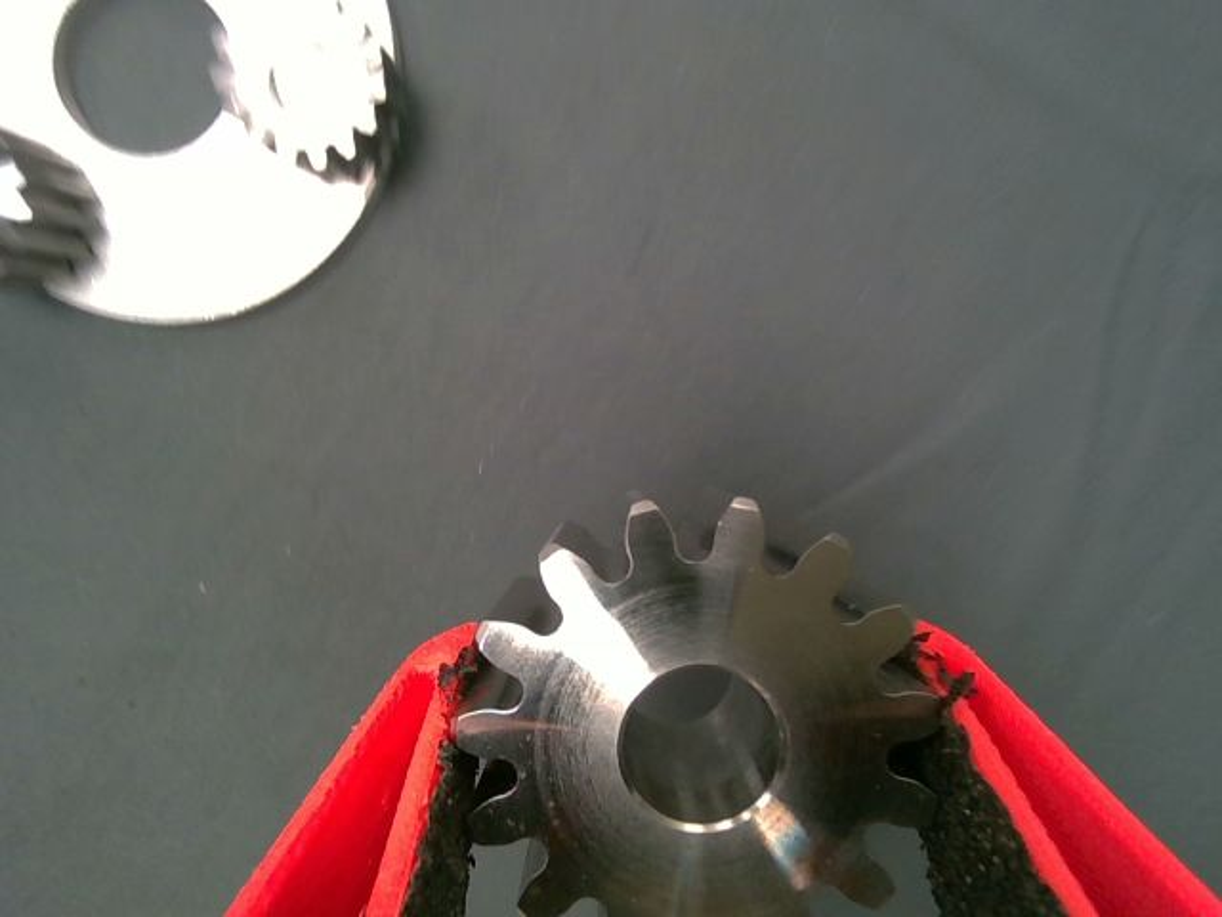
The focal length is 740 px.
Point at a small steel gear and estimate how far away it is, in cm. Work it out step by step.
Pixel: (697, 736)
Endpoints: (484, 707), (938, 707)
Size in pixels = 938 - 484 = 454 px
Physical size: about 4.7 cm
Distance from the camera = focal length * physical size / size in pixels = 740 * 4.7 / 454 = 7.7 cm
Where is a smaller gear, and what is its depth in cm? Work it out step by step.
Pixel: (48, 201)
Endpoints: (51, 151), (51, 279)
Size in pixels = 279 - 151 = 128 px
Physical size: about 3.5 cm
Distance from the camera = focal length * physical size / size in pixels = 740 * 3.5 / 128 = 20.2 cm
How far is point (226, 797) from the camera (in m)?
0.241
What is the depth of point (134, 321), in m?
0.219
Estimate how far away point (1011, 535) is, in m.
0.245
